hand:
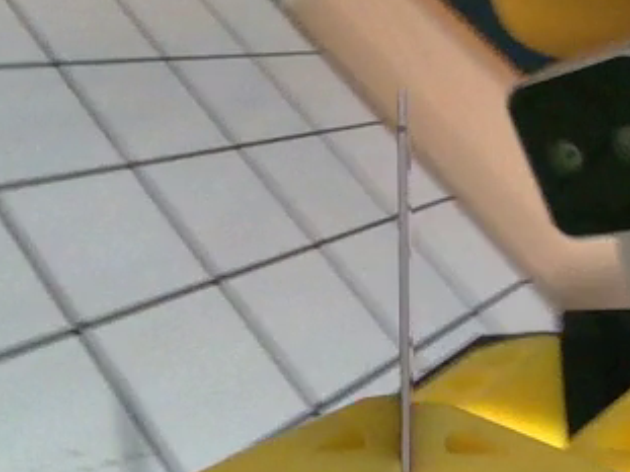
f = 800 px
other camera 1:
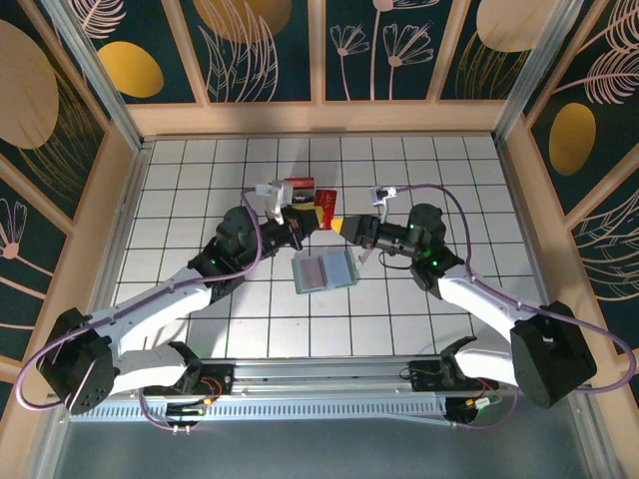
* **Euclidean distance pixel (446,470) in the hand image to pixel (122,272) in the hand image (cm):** 41.4
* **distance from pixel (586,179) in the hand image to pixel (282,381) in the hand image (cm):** 32.3
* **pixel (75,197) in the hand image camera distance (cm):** 49.2
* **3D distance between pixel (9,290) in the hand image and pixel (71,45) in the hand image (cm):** 23.6
